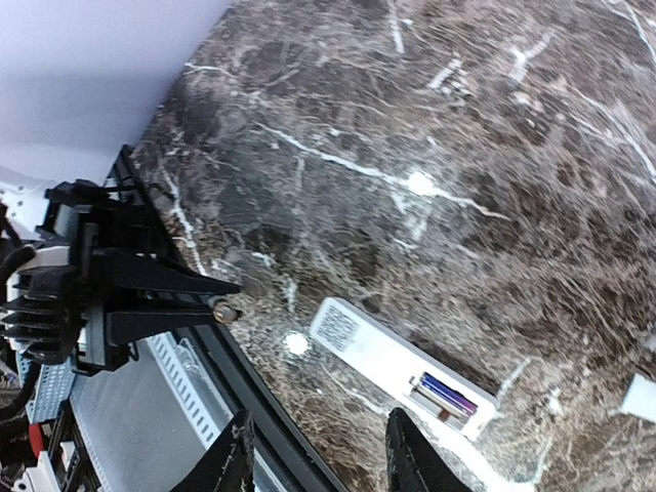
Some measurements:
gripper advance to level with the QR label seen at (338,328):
14.3 centimeters
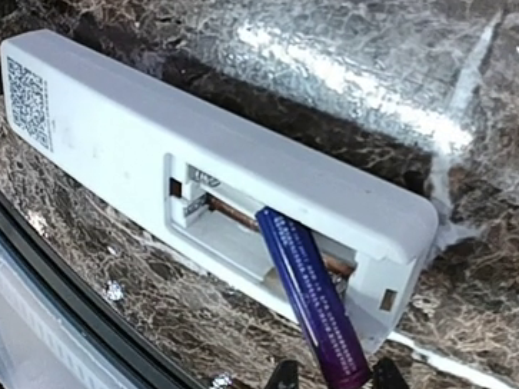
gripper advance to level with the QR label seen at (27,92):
6.5 centimeters
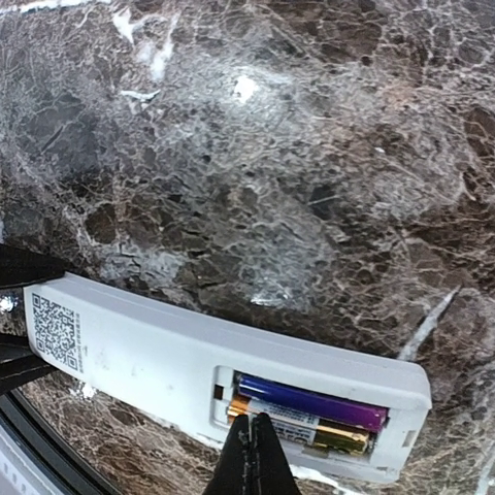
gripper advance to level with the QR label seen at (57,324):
3.1 centimeters
